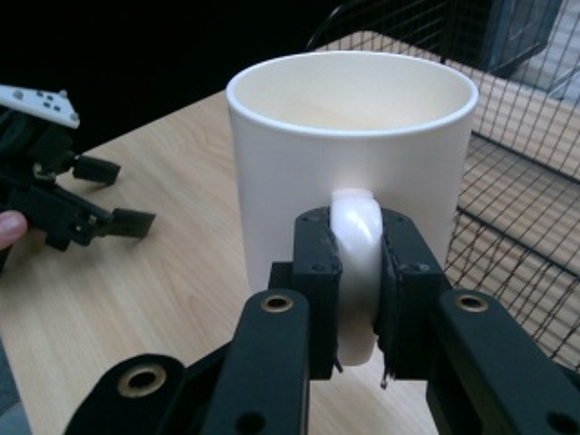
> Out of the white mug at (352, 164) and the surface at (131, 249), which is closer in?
Looks like the white mug at (352, 164).
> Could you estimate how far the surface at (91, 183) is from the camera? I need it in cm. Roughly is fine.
About 44 cm from the camera.
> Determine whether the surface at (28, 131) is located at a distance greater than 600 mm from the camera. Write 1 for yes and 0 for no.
0
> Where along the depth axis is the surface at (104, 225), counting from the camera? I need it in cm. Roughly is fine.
Approximately 33 cm.
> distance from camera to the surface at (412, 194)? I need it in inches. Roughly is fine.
Around 4 in.
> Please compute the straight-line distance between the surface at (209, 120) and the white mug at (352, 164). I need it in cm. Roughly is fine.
~44 cm
